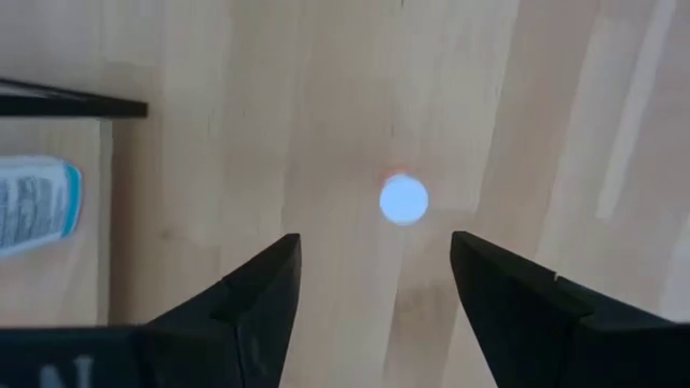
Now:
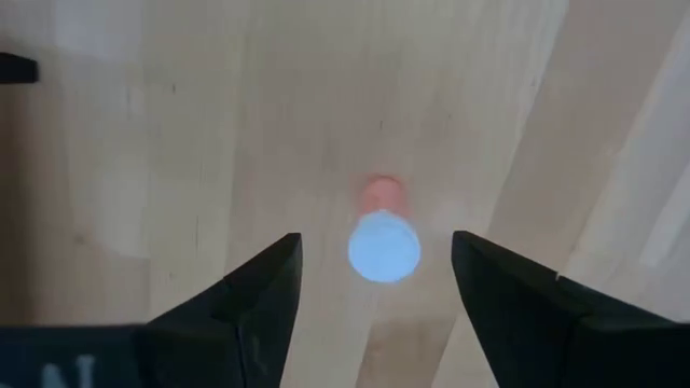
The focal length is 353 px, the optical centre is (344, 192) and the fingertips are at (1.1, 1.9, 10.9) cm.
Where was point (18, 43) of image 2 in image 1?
[138, 91]
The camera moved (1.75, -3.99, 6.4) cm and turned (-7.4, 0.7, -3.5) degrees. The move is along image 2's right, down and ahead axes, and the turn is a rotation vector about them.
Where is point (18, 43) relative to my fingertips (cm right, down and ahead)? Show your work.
Match in image 1: (138, 91)
Lens distortion: small
With the camera's turn undone = (138, 91) rotated by (7.4, -0.7, 3.5) degrees = (130, 25)
Parallax in x = 130 - 18 = 112 px
Pixels from centre = 130 - 344 = -214 px
Depth = (focal length * move right - pixels from centre * move ahead) / parallax = (353 * 1.75 - (-214) * 6.4) / 112 = (617.75 - (-1369.6)) / 112 = 1987.35 / 112 = 17.7 cm
Right of the camera: about -16.5 cm
Down from the camera: about -7.6 cm
Offset = (right, down, depth) - fingertips = (-16.5, -7.6, 17.7) - (1.1, 1.9, 10.9) = (-17.6, -9.5, 6.8) cm
Between the fingers? no
